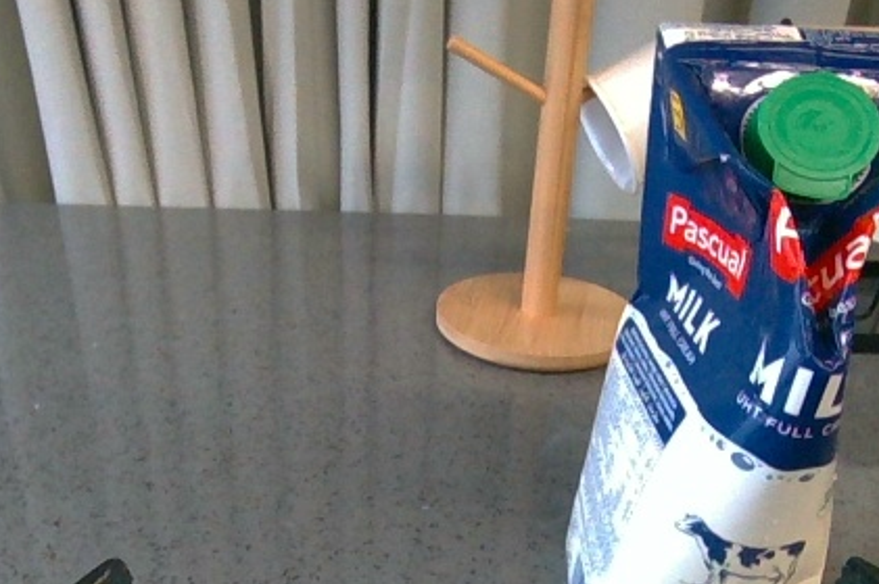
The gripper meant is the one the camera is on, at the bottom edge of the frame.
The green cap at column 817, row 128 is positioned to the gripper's right.
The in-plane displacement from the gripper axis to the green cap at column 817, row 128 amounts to 93 millimetres right and 26 millimetres up.
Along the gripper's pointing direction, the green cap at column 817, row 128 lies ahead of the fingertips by 128 millimetres.
